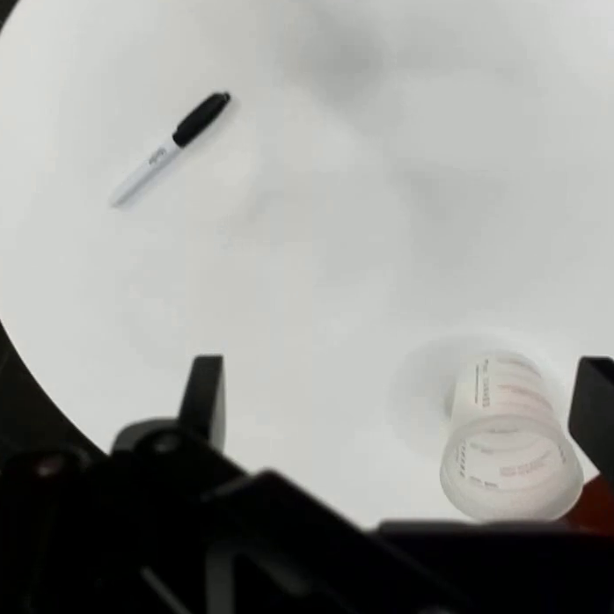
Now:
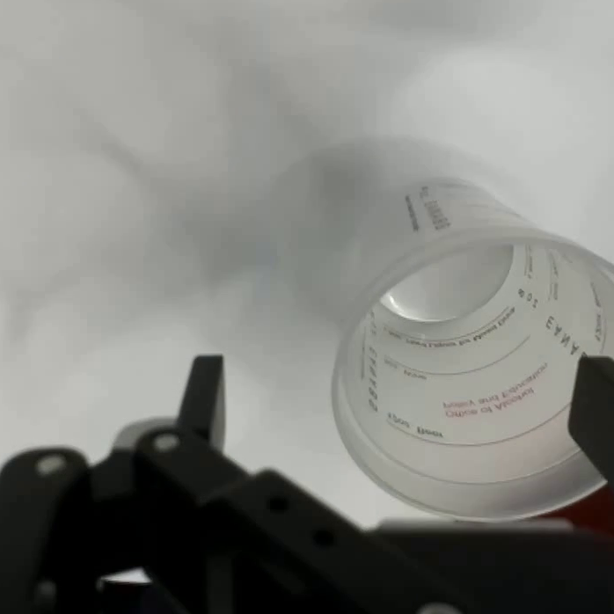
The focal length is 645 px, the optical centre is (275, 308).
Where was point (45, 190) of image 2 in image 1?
[284, 351]
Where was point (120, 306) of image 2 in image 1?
[322, 403]
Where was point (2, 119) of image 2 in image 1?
[263, 321]
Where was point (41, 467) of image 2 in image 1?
on the gripper
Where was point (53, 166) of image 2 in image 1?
[288, 341]
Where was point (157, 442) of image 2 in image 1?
on the gripper
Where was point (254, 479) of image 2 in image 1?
on the gripper
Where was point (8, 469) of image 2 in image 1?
on the gripper
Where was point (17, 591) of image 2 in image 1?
on the gripper
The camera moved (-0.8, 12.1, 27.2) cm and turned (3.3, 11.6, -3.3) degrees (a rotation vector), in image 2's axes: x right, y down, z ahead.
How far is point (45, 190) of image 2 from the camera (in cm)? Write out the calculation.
In image 1: (284, 351)
Lens distortion: small
Corrected for the turn = (284, 351) rotated by (-3.3, -11.6, 3.3) degrees = (148, 386)
Disparity in y = 386 - 190 = 196 px
Pixels from centre = 386 - 308 = 78 px
Depth = (focal length * move down - pixels from centre * move ahead) / disparity = (645 * 12.1 - 78 * 27.2) / 196 = (7804.5 - 2121.6) / 196 = 5682.9 / 196 = 29.0 cm
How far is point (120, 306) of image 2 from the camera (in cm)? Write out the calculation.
In image 1: (322, 403)
Lens distortion: small
Corrected for the turn = (322, 403) rotated by (-3.3, -11.6, 3.3) degrees = (184, 441)
Disparity in y = 441 - 306 = 135 px
Pixels from centre = 441 - 308 = 133 px
Depth = (focal length * move down - pixels from centre * move ahead) / disparity = (645 * 12.1 - 133 * 27.2) / 135 = (7804.5 - 3617.6) / 135 = 4186.9 / 135 = 31.0 cm
